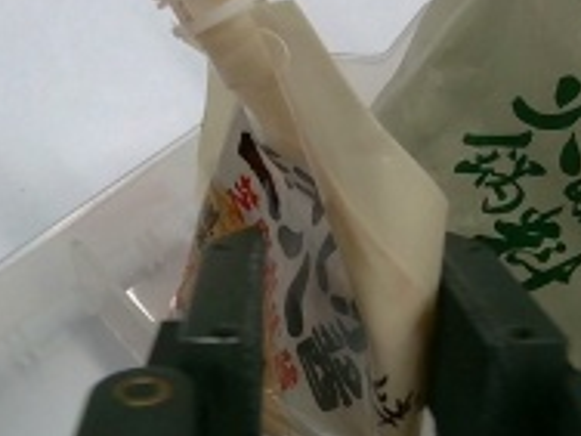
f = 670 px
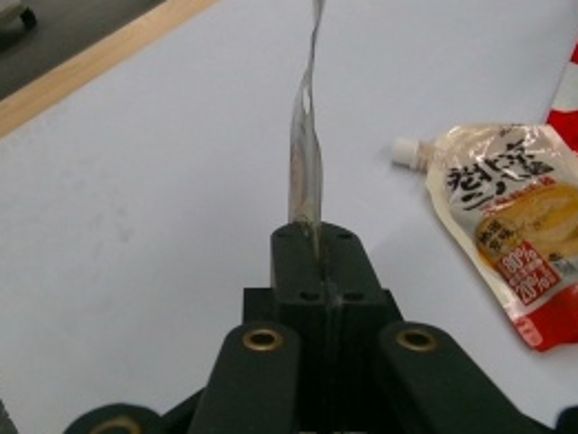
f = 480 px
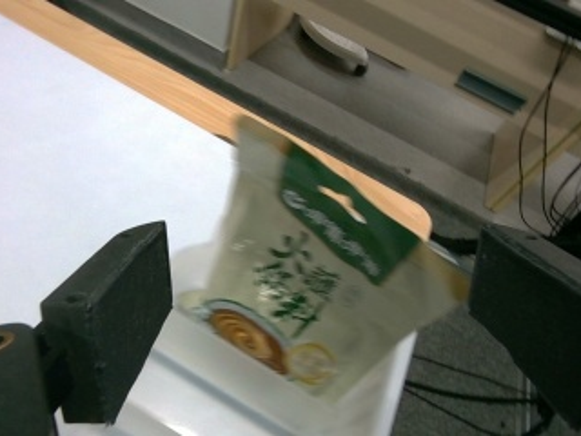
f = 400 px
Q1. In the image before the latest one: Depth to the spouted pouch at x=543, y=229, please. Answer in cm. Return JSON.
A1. {"result_cm": 27.7}

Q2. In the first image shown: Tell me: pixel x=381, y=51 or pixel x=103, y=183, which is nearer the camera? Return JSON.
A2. {"result": "pixel x=103, y=183"}

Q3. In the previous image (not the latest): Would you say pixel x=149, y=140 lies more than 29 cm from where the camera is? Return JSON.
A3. {"result": true}

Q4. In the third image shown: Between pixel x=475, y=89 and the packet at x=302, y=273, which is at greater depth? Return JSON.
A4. {"result": "pixel x=475, y=89"}

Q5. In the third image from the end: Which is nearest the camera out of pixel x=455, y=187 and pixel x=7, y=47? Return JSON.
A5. {"result": "pixel x=455, y=187"}

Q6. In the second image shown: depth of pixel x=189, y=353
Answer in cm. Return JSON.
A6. {"result_cm": 27.9}

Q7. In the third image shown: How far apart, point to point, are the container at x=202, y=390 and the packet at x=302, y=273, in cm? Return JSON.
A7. {"result_cm": 11.0}

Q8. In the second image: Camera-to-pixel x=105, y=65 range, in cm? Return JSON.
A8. {"result_cm": 49.5}

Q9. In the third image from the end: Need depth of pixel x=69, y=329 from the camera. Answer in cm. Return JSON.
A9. {"result_cm": 21.7}

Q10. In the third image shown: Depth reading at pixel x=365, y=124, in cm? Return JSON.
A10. {"result_cm": 160.7}

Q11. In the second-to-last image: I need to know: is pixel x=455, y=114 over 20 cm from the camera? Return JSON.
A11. {"result": true}

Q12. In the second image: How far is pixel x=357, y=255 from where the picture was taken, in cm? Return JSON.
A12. {"result_cm": 10.1}

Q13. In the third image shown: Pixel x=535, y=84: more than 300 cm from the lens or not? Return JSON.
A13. {"result": false}

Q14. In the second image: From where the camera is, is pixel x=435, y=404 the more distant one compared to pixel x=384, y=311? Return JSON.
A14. {"result": false}

